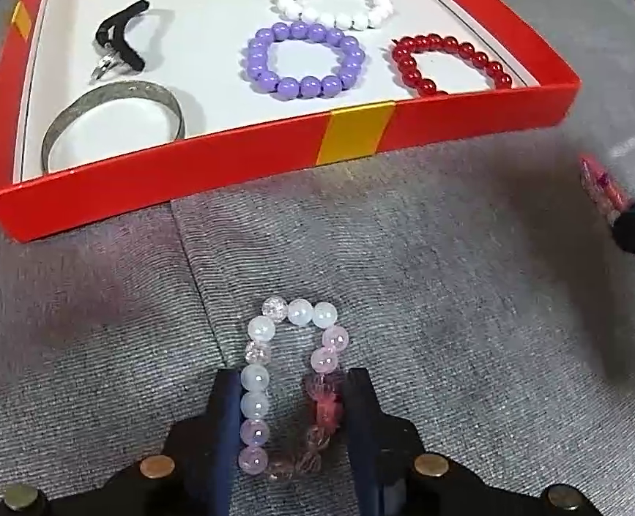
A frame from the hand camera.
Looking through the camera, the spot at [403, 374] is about 5.2 inches away.
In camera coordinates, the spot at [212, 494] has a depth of 2.9 inches.
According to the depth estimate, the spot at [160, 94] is 6.9 inches from the camera.
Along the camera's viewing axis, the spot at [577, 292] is 6.2 inches out.
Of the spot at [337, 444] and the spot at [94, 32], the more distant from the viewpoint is the spot at [94, 32].
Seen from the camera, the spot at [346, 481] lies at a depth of 4.6 inches.
